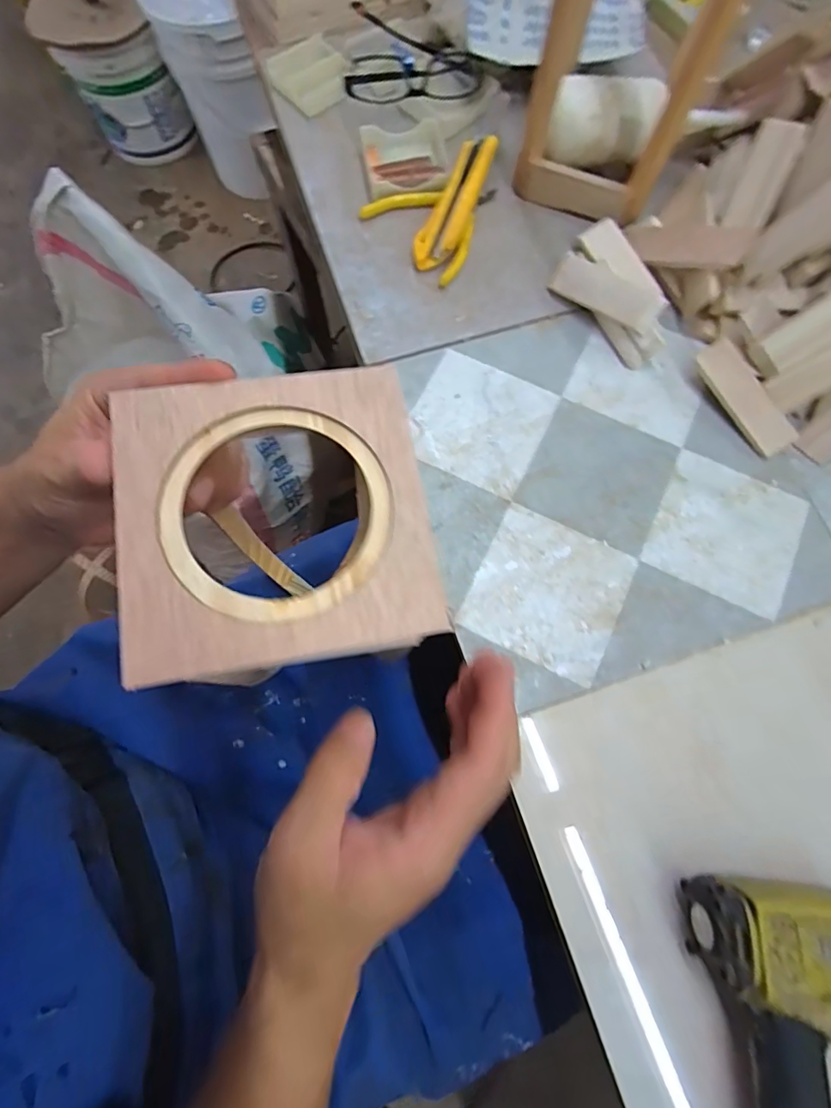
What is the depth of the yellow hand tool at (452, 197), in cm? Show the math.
Edges: (493, 135), (420, 271)
Actual size across the line of sight ≈ 13.9 cm
Apparent size = √((493 - 420)² + (271 - 135)²) = 154 px
Focal length ≈ 500 px
Distance from the camera = focal length × actual size / apparent size = 500 × 13.9 / 154 = 45.1 cm
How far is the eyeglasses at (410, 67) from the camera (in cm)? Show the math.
Edges: (351, 5), (485, 71)
Actual size across the line of sight ≈ 14.6 cm
Apparent size = √((485 - 351)² + (71 - 5)²) = 149 px
Distance from the camera = focal length × actual size / apparent size = 500 × 14.6 / 149 = 49.0 cm
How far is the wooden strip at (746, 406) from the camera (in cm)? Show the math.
Edges: (706, 346), (781, 451)
Actual size across the line of sight ≈ 10.4 cm
Apparent size = √((781 - 706)² + (451 - 346)²) = 129 px
Distance from the camera = focal length × actual size / apparent size = 500 × 10.4 / 129 = 40.3 cm
